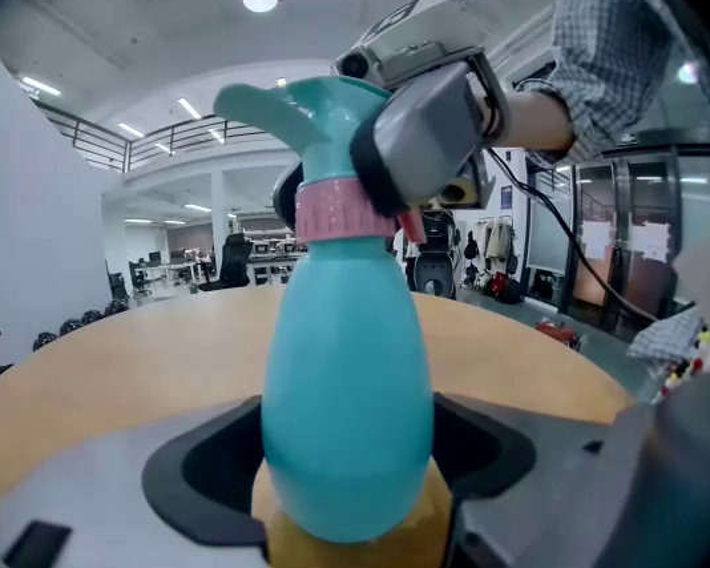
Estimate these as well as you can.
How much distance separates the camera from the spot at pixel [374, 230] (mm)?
63 mm, roughly.
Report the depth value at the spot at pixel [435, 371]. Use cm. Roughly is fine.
20 cm from the camera.
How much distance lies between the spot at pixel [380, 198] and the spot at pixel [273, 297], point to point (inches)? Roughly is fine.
My estimate is 21 in.
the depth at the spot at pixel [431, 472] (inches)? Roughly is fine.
Close to 4 in.
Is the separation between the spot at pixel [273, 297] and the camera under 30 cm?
No.
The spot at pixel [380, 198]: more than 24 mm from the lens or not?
Yes.
